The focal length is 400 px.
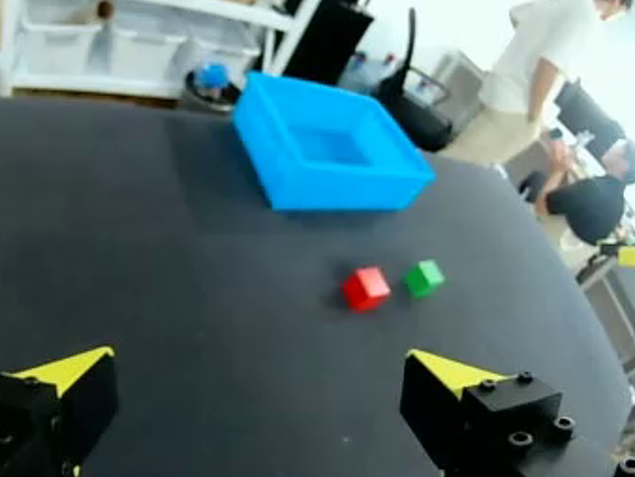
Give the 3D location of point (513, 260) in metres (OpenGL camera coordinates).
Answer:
(0.363, -0.044, -0.667)

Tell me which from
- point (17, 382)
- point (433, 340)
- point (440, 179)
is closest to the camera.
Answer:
point (17, 382)

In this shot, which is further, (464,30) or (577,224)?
(464,30)

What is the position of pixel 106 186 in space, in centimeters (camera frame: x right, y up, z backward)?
(-18.9, 4.5, -31.8)

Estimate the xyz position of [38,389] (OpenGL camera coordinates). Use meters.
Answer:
(-0.058, -0.034, -0.065)

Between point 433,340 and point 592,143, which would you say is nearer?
point 433,340

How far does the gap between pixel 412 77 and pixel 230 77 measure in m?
1.198

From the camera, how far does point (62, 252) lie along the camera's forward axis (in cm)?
25.7

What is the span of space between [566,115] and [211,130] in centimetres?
289.3

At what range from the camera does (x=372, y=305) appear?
40.1 centimetres

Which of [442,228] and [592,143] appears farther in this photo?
[592,143]

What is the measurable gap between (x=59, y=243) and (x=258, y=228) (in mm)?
192

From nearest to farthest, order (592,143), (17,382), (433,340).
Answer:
(17,382)
(433,340)
(592,143)

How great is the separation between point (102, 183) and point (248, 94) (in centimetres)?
21.1

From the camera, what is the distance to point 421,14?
7.185 ft

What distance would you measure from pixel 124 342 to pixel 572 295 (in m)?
0.852

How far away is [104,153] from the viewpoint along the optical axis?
0.340 metres

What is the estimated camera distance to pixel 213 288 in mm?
318

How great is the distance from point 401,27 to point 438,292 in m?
2.250

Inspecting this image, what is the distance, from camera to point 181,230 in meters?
0.336

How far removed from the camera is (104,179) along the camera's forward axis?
1.055ft

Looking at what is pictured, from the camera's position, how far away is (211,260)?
1.100ft

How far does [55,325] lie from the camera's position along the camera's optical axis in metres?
0.223
